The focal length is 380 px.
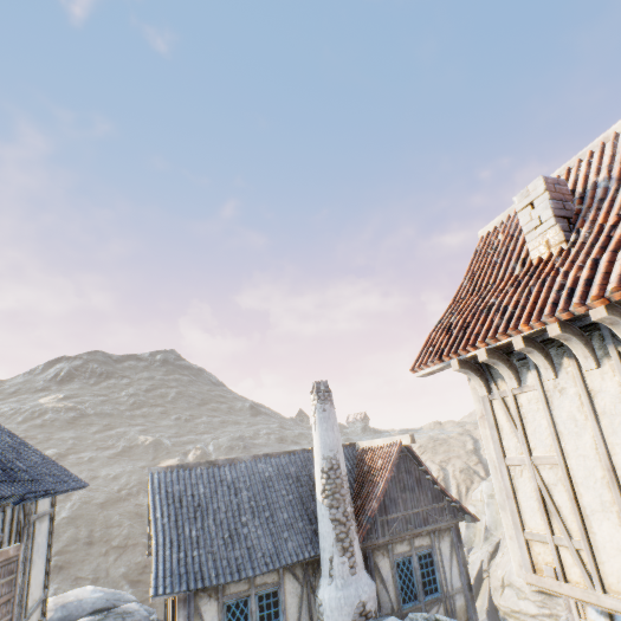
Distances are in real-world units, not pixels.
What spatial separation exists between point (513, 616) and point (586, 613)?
102ft

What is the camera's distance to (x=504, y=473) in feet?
16.4

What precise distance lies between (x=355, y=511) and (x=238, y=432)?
69.9 metres

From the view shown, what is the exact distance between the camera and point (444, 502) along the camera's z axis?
1262 cm

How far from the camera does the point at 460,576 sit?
473 inches

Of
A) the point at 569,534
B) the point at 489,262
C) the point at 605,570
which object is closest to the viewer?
the point at 605,570

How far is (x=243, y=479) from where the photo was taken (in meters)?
12.5

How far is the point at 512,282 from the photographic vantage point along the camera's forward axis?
17.9 ft

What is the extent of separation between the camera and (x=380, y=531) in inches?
446

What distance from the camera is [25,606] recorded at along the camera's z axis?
23.1ft

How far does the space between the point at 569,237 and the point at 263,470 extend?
11.6 meters

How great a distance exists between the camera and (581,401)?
13.4 ft

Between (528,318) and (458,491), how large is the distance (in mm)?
47071

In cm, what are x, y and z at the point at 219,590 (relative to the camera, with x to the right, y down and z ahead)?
(-242, 754, 985)

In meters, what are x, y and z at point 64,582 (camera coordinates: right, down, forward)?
(-19.51, 21.76, 29.77)

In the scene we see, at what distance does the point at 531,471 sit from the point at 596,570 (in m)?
1.12

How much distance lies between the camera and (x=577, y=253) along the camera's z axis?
4.52 m

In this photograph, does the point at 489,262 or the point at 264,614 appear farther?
the point at 264,614

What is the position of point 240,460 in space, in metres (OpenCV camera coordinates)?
(-2.44, 5.37, 13.23)

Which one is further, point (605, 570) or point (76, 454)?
point (76, 454)

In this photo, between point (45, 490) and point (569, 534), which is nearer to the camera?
point (569, 534)

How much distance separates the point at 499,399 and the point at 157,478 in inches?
428

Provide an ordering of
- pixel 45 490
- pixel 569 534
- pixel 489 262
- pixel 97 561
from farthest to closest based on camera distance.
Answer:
pixel 97 561 → pixel 489 262 → pixel 45 490 → pixel 569 534
